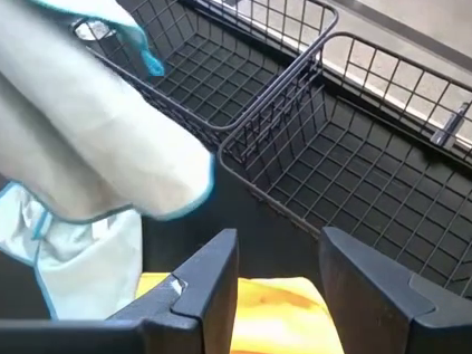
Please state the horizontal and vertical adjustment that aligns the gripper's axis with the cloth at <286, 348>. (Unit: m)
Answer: 0.020 m to the right and 0.208 m down
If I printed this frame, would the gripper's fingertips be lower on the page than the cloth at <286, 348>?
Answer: no
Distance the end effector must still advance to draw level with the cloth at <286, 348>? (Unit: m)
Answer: 0.170 m
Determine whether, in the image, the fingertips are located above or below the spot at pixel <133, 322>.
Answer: above
